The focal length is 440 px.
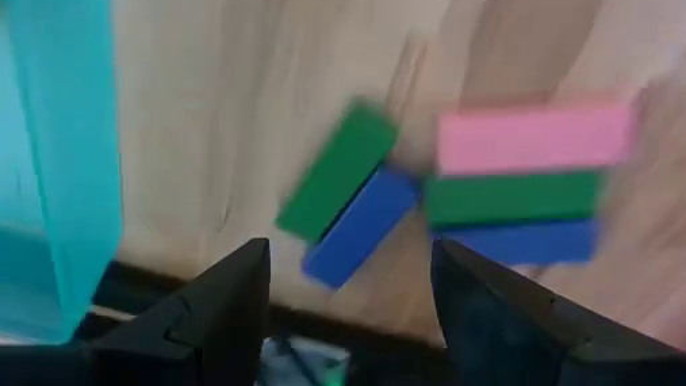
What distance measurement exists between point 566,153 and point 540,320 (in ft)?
0.469

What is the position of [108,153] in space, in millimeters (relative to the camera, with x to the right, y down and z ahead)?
(-115, -19, 207)

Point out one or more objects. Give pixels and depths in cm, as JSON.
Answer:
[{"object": "green block", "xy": [337, 169], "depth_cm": 20.9}, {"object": "blue block", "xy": [363, 222], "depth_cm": 21.8}]

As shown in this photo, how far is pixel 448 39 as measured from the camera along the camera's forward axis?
18.1 centimetres

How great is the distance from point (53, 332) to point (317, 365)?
142 mm

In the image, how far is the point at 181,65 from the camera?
19.3 cm

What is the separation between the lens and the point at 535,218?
209 millimetres

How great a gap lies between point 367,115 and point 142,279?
0.561ft

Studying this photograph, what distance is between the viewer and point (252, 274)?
0.270ft

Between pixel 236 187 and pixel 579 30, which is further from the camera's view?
pixel 236 187

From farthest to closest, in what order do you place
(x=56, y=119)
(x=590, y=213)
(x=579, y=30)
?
(x=590, y=213) > (x=579, y=30) > (x=56, y=119)

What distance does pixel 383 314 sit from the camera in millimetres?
270

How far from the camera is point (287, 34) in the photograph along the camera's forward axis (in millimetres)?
183

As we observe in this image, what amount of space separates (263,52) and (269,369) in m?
0.184

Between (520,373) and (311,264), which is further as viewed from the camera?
(311,264)

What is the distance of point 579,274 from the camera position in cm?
24.2

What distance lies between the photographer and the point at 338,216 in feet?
0.732

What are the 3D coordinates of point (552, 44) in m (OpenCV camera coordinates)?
(0.084, -0.060, 0.179)
